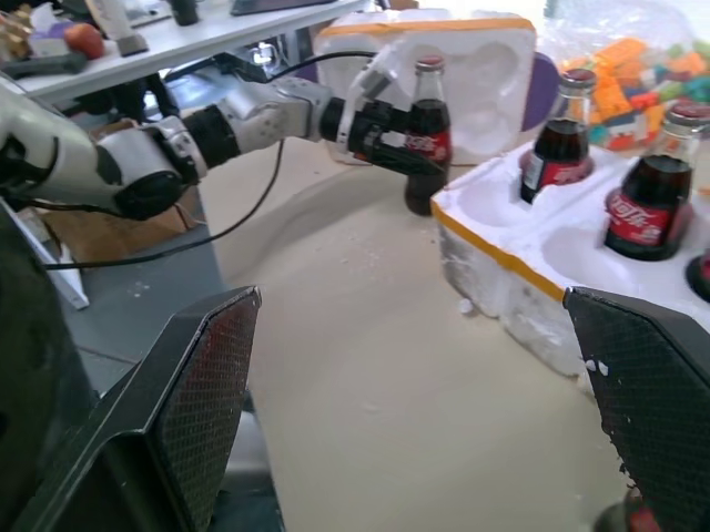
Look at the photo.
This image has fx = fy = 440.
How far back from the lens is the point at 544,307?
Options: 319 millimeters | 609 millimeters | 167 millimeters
319 millimeters
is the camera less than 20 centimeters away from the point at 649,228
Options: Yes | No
No
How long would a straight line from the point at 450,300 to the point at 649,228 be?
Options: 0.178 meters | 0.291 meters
0.178 meters
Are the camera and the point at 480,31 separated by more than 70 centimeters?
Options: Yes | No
No
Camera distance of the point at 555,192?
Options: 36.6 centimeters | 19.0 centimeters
36.6 centimeters
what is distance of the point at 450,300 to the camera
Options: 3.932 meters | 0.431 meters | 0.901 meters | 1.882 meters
0.431 meters
